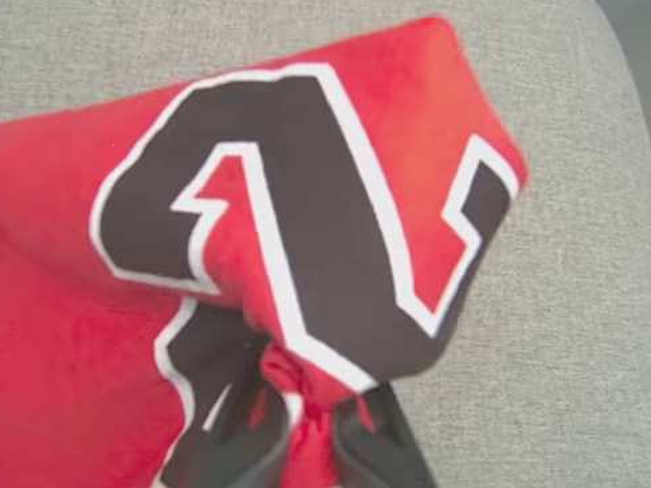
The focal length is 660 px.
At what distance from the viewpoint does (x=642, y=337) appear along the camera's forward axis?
0.28m

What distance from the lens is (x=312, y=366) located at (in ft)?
0.28

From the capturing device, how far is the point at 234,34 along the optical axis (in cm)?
29.4

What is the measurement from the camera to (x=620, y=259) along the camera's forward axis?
0.961ft

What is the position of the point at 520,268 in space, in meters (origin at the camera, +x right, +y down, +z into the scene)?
(0.080, 0.011, 0.276)

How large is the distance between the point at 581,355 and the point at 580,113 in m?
0.12

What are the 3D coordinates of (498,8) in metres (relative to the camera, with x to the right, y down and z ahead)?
(0.087, -0.118, 0.344)

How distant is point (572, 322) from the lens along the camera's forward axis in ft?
0.90

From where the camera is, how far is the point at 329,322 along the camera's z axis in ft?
0.28

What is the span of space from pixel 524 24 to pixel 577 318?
15.8 centimetres

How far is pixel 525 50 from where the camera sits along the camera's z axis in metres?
0.33

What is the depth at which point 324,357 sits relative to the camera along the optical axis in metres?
0.09

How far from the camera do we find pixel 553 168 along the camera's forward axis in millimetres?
304

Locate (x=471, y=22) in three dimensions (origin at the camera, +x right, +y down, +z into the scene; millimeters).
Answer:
(71, -108, 333)
